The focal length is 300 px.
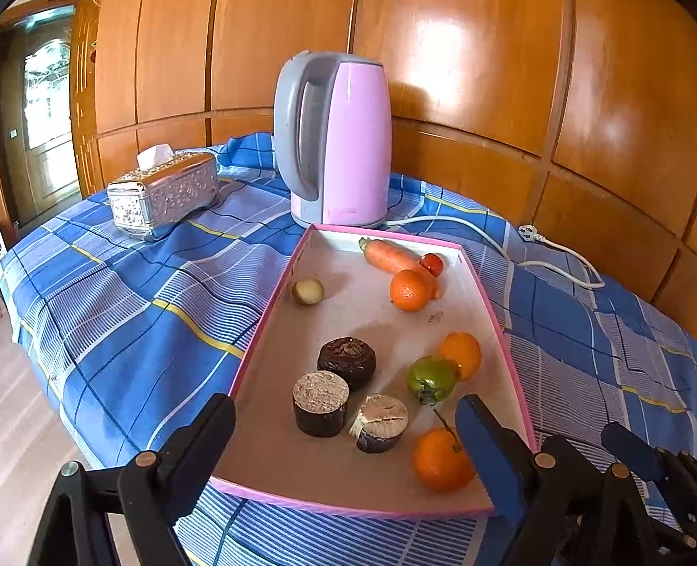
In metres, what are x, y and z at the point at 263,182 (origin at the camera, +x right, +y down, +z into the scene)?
(-0.172, -0.208, 0.572)

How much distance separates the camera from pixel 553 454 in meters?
0.062

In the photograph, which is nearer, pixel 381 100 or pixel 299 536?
pixel 299 536

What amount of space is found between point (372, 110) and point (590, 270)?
1.471ft

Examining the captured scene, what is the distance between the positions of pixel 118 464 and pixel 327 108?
0.395 meters

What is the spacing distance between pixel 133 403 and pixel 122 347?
68mm

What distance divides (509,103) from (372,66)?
27.5 cm

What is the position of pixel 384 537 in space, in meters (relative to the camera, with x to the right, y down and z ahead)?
(0.021, 0.138, 0.119)

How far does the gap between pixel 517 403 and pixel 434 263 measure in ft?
0.609

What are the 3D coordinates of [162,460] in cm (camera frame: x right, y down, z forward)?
(-5.1, 4.7, 6.0)

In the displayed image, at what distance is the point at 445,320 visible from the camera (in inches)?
10.79

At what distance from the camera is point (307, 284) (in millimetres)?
264

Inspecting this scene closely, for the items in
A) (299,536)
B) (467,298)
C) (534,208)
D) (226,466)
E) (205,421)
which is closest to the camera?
(205,421)

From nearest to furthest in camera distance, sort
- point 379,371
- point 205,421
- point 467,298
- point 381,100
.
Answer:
point 205,421, point 379,371, point 467,298, point 381,100

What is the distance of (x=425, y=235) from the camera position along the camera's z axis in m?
0.408

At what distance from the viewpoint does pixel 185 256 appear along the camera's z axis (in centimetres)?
32.5

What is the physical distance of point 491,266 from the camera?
0.362 meters

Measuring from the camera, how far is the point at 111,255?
33.7 centimetres

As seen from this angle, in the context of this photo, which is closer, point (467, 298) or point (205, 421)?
point (205, 421)

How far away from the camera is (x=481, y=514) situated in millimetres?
116

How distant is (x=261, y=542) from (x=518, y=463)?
14.1 centimetres

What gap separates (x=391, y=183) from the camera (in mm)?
539

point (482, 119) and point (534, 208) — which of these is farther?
point (534, 208)
